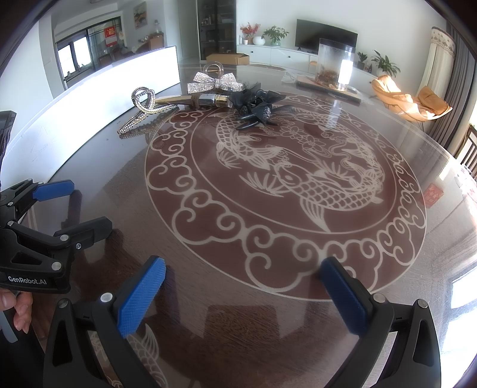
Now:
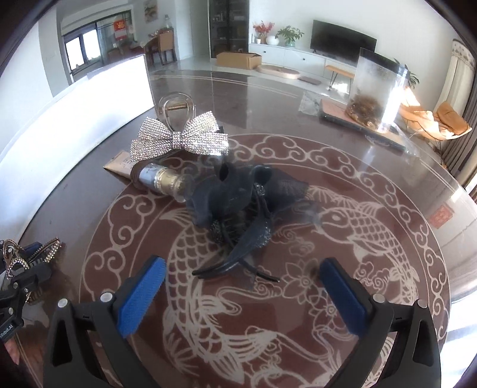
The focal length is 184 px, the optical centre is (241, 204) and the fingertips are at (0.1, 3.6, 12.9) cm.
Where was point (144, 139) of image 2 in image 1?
[197, 82]
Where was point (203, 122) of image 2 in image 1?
[229, 77]
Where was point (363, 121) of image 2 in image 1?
[326, 84]
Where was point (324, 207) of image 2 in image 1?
[298, 113]
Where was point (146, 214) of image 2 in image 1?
[198, 116]
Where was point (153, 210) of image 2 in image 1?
[202, 114]
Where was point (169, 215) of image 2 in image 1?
[213, 115]
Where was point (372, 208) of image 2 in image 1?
[329, 116]
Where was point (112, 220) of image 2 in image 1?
[173, 121]
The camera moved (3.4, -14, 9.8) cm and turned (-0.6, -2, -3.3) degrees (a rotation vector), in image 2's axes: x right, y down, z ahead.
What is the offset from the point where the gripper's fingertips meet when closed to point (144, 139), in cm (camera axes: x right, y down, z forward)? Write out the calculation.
In image 1: (197, 82)
Lens distortion: noticeable, but triangulation still works here
Without the rotation = (197, 82) rotated by (0.6, 2, 3.3) degrees = (211, 78)
Parallax in x = 211 - 144 = 67 px
Pixels from centre = 211 - 241 = -30 px
Depth = (focal length * move right - pixels from centre * move ahead) / parallax = (184 * 3.4 - (-30) * 9.8) / 67 = (625.6 - (-294)) / 67 = 919.6 / 67 = 13.7 cm
Right of the camera: about -8.5 cm
Down from the camera: about -5.7 cm
From the fingertips = (right, down, depth) - fingertips = (-8.5, -5.7, 13.7) - (0.1, 3.6, 12.9) = (-8.6, -9.3, 0.8) cm
Is that point where the fingertips would close? no
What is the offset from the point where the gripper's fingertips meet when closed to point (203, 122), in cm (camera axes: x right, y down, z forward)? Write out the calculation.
In image 1: (229, 77)
Lens distortion: too large to triangulate
Depth: about 14.7 cm
Right of the camera: about -3.4 cm
Down from the camera: about -7.2 cm
From the fingertips = (right, down, depth) - fingertips = (-3.4, -7.2, 14.7) - (0.1, 3.6, 12.9) = (-3.5, -10.8, 1.8) cm
Is that point where the fingertips would close? no
